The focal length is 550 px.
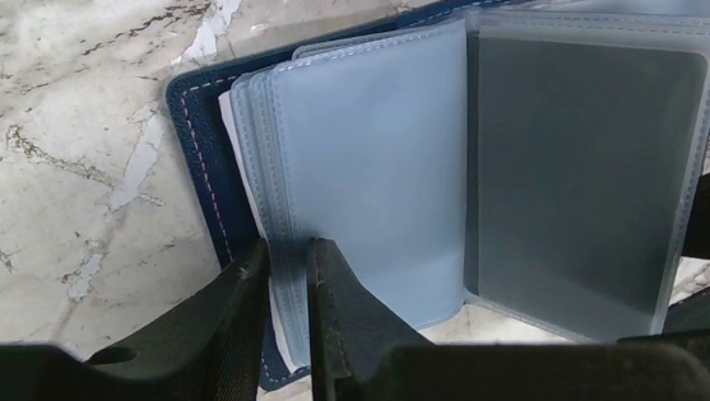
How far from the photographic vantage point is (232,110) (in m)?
0.125

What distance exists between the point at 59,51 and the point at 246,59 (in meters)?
0.041

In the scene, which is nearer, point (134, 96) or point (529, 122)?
point (134, 96)

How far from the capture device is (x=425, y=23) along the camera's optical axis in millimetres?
143

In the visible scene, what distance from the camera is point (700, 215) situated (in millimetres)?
145

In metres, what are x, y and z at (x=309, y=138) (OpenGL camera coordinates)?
(-0.011, 0.015, -0.135)

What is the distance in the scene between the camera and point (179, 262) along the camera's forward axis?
0.477 ft

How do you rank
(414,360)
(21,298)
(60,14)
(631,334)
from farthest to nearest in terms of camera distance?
(631,334) > (21,298) > (60,14) > (414,360)

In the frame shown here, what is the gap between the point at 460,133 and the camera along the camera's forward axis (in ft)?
0.501

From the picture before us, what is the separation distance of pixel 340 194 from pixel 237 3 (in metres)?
0.054

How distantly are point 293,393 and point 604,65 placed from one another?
5.26 inches

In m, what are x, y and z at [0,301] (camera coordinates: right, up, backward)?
(-0.087, -0.025, -0.130)

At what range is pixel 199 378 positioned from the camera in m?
0.060

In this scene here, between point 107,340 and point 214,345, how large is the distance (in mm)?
86

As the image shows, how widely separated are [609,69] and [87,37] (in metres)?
0.116

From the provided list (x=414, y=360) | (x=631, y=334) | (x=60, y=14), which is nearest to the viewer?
(x=414, y=360)

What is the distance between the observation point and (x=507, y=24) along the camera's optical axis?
5.48 inches

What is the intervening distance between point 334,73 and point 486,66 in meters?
0.041

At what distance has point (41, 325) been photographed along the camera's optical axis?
0.448 feet

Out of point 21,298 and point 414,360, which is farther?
point 21,298

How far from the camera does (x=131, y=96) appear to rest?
123 millimetres

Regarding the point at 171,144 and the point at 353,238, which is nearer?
the point at 171,144

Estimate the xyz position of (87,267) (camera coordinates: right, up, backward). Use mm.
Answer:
(-68, -17, -135)
